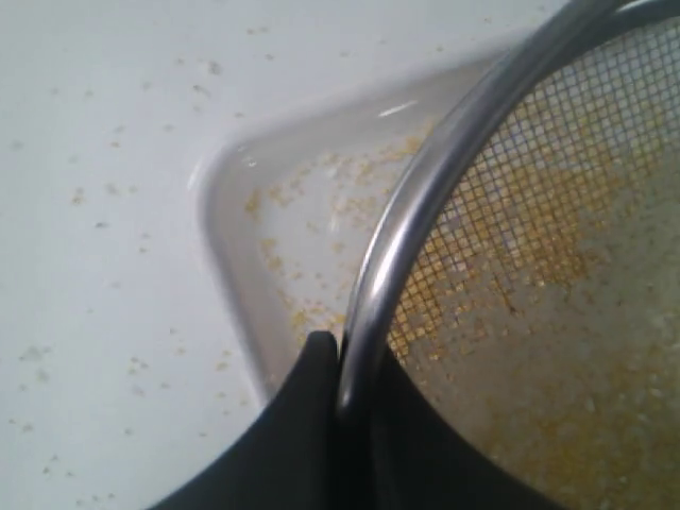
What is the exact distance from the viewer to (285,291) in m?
0.184

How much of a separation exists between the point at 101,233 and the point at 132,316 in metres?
0.030

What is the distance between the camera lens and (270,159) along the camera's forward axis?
0.580 ft

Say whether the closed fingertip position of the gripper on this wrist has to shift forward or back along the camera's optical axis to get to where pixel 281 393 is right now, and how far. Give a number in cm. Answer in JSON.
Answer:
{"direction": "back", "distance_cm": 3.1}

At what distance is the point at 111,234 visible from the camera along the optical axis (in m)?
0.178

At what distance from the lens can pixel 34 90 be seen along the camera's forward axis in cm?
16.9

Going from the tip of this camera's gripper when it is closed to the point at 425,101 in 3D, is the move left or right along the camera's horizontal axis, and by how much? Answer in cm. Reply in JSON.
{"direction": "right", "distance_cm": 2.8}

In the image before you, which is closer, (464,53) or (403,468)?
(403,468)

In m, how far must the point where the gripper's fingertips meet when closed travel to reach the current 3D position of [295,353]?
0.071

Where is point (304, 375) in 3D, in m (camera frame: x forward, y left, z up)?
(0.094, 0.006, -0.026)

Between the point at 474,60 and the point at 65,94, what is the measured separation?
0.134m

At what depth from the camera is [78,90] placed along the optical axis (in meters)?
0.170

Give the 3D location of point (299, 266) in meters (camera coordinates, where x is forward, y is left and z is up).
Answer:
(0.183, 0.014, -0.012)

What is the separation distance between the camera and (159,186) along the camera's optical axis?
0.177 metres

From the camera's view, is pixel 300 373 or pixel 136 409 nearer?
pixel 300 373

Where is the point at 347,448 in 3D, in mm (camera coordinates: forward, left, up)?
(88, -1, -37)

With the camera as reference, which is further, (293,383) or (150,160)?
(150,160)

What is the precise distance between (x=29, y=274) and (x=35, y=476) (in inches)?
2.86

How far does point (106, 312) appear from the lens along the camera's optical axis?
181 millimetres

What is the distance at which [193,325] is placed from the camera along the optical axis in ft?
0.606

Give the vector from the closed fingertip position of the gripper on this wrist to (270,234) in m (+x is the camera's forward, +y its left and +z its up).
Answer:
(0.061, 0.026, 0.031)

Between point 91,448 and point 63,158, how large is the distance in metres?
0.102

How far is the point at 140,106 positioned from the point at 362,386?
12.7 centimetres

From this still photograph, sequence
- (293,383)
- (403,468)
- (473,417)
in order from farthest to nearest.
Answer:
(473,417) > (293,383) > (403,468)

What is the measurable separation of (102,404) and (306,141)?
116mm

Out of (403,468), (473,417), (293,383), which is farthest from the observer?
(473,417)

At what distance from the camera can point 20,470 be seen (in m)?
0.185
